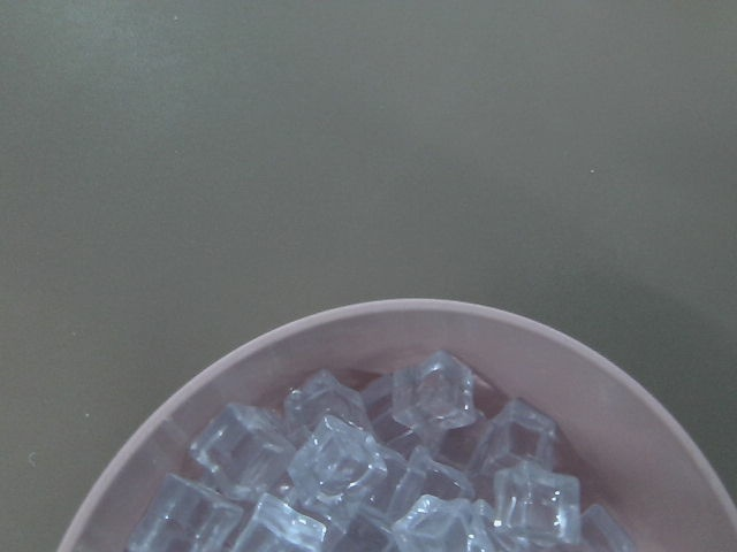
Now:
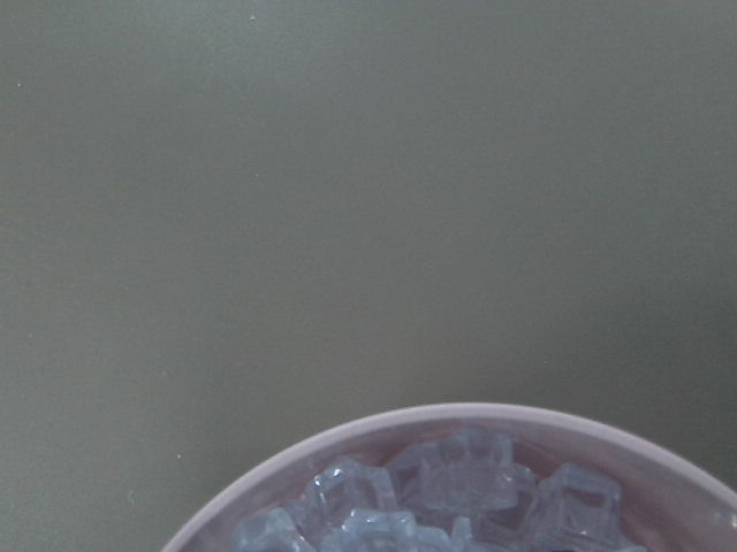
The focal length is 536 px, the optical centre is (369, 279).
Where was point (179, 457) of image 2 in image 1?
[92, 417]
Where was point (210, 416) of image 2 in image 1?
[127, 376]
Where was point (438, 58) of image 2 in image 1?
[347, 65]
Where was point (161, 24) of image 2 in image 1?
[91, 17]
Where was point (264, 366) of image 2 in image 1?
[184, 326]
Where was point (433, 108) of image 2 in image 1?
[343, 105]
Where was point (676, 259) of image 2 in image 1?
[545, 234]
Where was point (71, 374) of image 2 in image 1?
out of view
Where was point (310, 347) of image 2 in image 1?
[230, 309]
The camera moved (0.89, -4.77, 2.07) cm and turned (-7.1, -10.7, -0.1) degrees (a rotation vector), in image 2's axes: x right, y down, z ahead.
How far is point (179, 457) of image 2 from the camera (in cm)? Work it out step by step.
Match in image 1: (92, 417)
Lens distortion: small
Corrected for the turn = (92, 417) rotated by (7.1, 10.7, 0.1) degrees = (213, 340)
Disparity in y = 340 - 457 = -117 px
Pixels from centre = 340 - 279 = 61 px
Depth = (focal length * move down - pixels from centre * move ahead) / disparity = (536 * (-4.77) - 61 * 2.07) / (-117) = (-2556.72 - 126.27) / (-117) = -2682.99 / (-117) = 22.9 cm
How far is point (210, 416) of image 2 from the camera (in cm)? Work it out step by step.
Match in image 1: (127, 376)
Lens distortion: small
Corrected for the turn = (127, 376) rotated by (7.1, 10.7, 0.1) degrees = (242, 304)
Disparity in y = 304 - 416 = -112 px
Pixels from centre = 304 - 279 = 25 px
Depth = (focal length * move down - pixels from centre * move ahead) / disparity = (536 * (-4.77) - 25 * 2.07) / (-112) = (-2556.72 - 51.75) / (-112) = -2608.47 / (-112) = 23.3 cm
